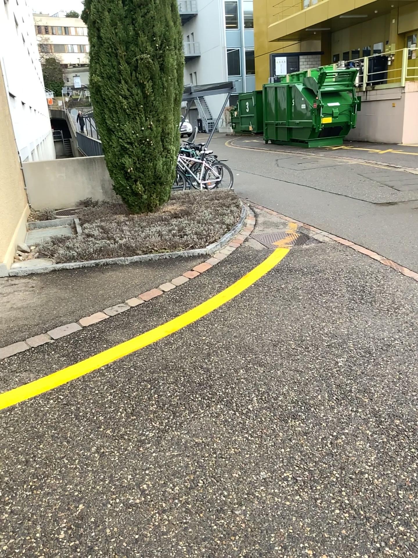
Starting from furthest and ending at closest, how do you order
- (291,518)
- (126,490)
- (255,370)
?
1. (255,370)
2. (126,490)
3. (291,518)

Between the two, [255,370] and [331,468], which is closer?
[331,468]

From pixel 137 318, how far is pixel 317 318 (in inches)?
55.5

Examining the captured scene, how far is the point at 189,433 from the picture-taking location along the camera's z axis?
91.3 inches

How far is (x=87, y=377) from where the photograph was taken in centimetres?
285

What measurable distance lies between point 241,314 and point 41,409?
5.58ft

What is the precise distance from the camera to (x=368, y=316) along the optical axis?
3.58 meters

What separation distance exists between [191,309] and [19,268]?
206 cm

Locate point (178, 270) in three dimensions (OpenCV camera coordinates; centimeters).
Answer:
(-29, -3, 462)

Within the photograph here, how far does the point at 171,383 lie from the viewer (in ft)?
9.10

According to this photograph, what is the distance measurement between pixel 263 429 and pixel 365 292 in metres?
2.13

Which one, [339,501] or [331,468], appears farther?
[331,468]

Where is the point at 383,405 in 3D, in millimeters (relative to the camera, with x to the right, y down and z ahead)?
(935, 707, 2473)

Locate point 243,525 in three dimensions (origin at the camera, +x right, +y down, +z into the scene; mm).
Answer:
(139, 983, 1804)

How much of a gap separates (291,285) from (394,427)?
203 centimetres

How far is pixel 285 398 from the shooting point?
101 inches

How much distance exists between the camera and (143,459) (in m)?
2.15

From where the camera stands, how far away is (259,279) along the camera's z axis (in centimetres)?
436

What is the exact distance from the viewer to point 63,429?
237cm

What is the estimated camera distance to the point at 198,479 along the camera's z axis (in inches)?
79.7

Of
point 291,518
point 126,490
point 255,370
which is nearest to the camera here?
point 291,518

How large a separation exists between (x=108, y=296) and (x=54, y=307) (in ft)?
1.52
